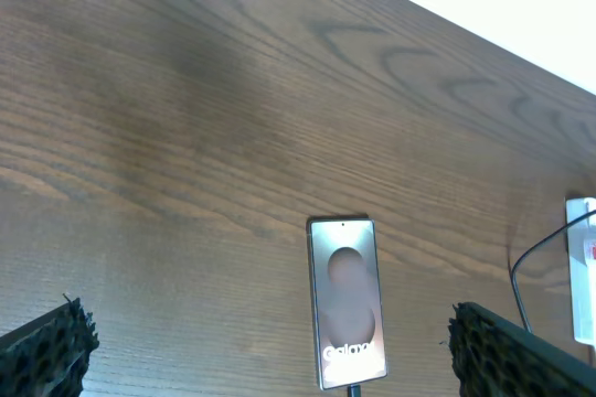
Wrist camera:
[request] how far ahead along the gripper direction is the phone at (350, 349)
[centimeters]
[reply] 18.0
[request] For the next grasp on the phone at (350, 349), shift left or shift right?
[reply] right
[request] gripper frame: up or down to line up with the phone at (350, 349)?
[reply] down
